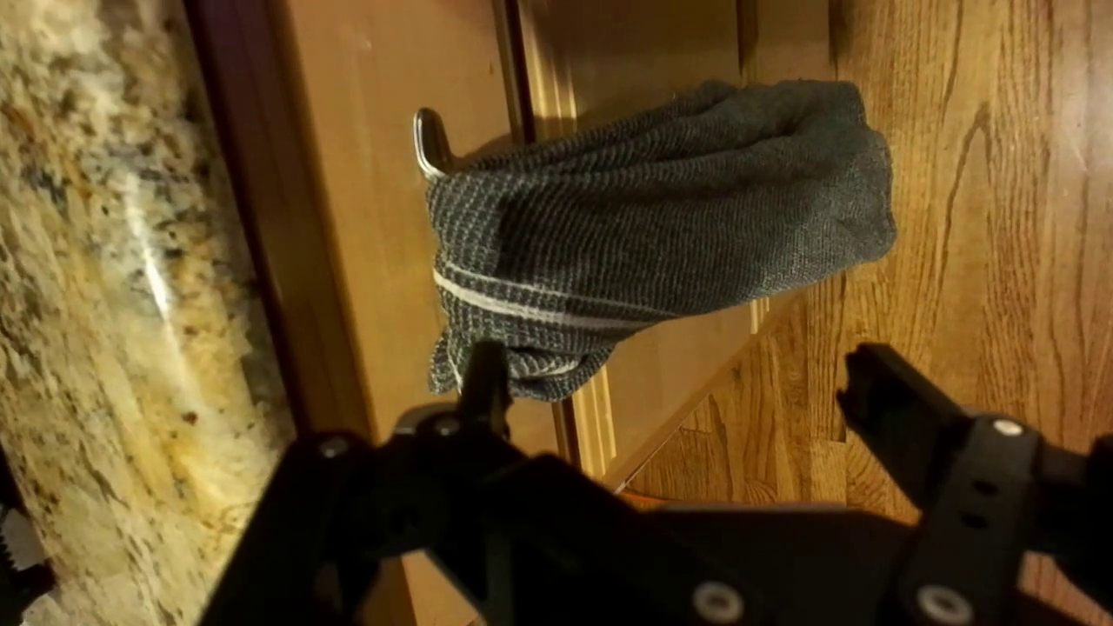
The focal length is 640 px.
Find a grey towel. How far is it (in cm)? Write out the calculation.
Location: (623, 227)
Edges: (610, 124), (675, 318)
Apparent size = √((675 - 610)² + (318 - 124)²) = 205 px
Actual size ≈ 9.7 cm
Depth = focal length · actual size / apparent size = 640 · 9.7 / 205 = 30.3 cm
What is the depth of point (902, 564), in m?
0.075
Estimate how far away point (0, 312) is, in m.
0.226
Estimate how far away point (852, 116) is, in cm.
51.3
